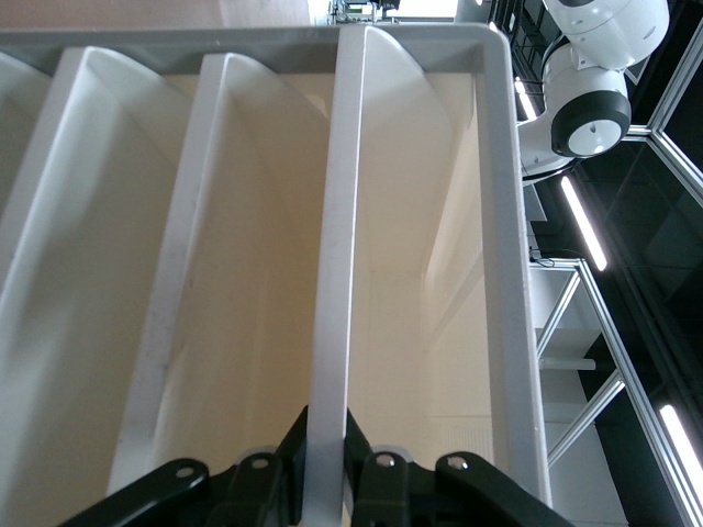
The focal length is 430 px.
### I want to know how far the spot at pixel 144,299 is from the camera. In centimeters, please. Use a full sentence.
Looking through the camera, the spot at pixel 144,299 is about 23.6 cm away.

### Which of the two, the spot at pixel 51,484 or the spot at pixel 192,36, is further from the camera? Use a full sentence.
From the camera's viewpoint, the farther of the spot at pixel 51,484 and the spot at pixel 192,36 is the spot at pixel 192,36.

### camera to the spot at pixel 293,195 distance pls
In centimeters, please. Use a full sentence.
The z-distance from the camera to the spot at pixel 293,195 is 27.1 cm.

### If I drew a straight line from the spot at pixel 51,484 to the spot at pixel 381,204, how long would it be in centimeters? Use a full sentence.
In the real scene, the spot at pixel 51,484 and the spot at pixel 381,204 are separated by 24.9 cm, point to point.

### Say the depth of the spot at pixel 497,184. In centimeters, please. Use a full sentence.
From where the picture was taken, the spot at pixel 497,184 is about 17.4 cm away.

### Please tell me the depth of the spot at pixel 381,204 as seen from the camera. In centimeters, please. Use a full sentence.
The distance between the camera and the spot at pixel 381,204 comes out to 32.2 cm.

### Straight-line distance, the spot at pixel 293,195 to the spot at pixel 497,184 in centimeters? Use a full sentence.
Taking depth into account, the spot at pixel 293,195 and the spot at pixel 497,184 are 13.7 cm apart.

